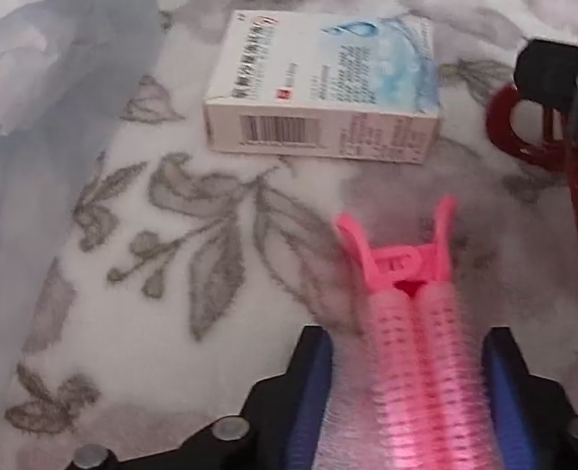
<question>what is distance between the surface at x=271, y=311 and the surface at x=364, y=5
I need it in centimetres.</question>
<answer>13.7 centimetres</answer>
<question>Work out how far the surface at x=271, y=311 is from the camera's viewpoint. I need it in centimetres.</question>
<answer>13.1 centimetres</answer>
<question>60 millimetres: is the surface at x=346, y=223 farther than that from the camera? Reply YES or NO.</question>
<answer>YES</answer>
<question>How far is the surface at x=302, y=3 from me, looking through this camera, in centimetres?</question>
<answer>18.7 centimetres</answer>
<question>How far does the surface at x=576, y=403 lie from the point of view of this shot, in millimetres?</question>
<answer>113 millimetres</answer>
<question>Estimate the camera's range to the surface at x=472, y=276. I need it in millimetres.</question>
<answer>133 millimetres</answer>
